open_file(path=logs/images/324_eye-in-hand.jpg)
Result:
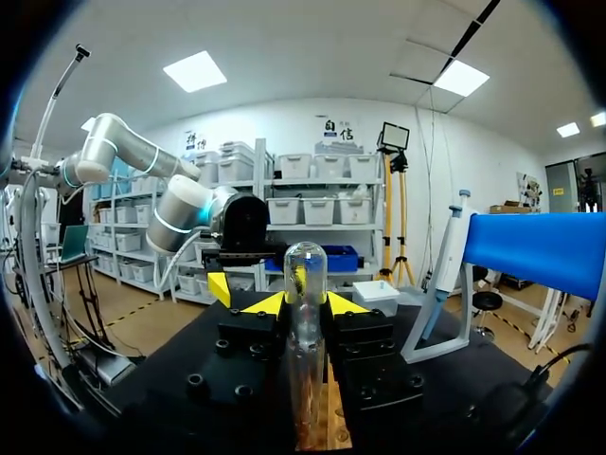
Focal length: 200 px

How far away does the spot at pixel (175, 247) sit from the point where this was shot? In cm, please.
Around 37.0 cm.
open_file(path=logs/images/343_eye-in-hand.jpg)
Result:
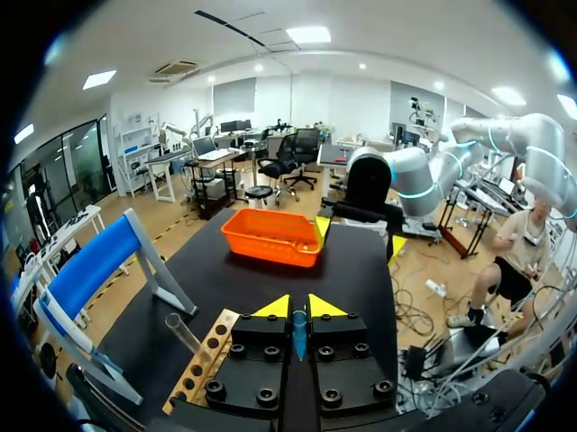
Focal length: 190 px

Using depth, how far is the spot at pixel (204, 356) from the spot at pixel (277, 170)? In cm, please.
Around 205.5 cm.
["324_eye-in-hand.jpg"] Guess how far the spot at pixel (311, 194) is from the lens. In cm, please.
Around 220.5 cm.
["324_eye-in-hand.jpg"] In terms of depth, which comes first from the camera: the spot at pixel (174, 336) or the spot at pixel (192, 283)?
The spot at pixel (174, 336).
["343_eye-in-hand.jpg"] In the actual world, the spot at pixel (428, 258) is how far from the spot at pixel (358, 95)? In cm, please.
Around 425.4 cm.
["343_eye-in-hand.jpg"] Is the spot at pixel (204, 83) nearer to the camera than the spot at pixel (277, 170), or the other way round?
The spot at pixel (277, 170).
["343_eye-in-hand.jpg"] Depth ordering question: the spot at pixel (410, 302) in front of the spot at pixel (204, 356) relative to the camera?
No.
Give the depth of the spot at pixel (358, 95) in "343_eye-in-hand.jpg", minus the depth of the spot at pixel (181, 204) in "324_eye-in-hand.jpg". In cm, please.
351.7 cm.
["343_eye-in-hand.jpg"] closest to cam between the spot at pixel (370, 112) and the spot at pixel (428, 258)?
The spot at pixel (428, 258).
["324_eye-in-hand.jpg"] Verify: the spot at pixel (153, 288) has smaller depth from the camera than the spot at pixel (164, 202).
No.
